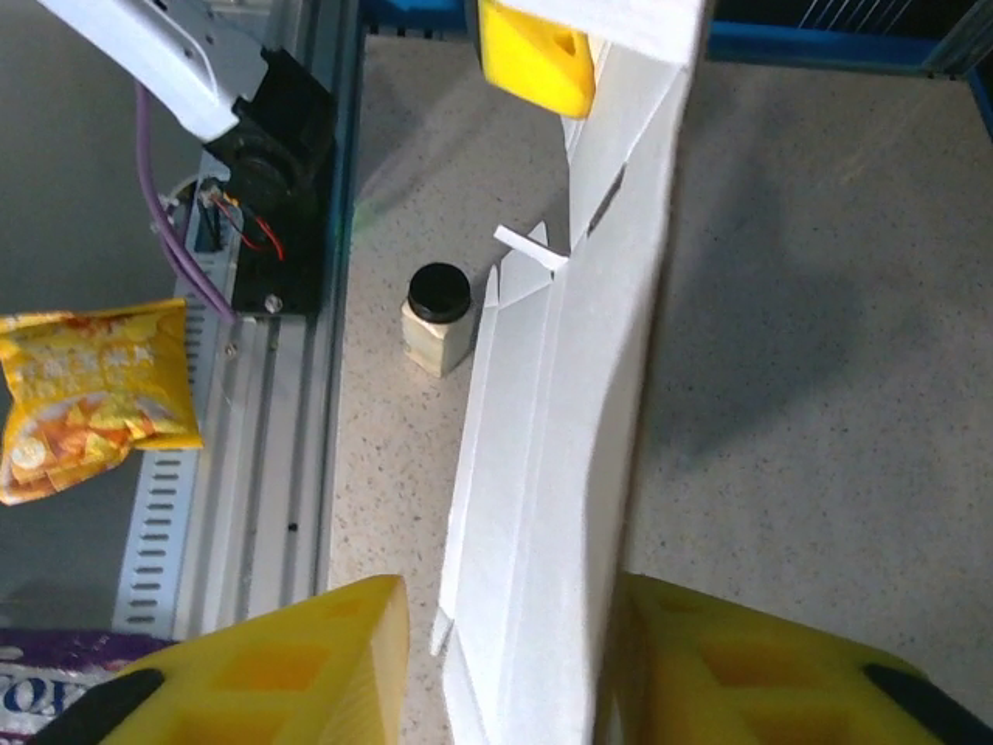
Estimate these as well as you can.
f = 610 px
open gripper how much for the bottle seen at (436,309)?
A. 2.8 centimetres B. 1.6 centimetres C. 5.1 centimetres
C
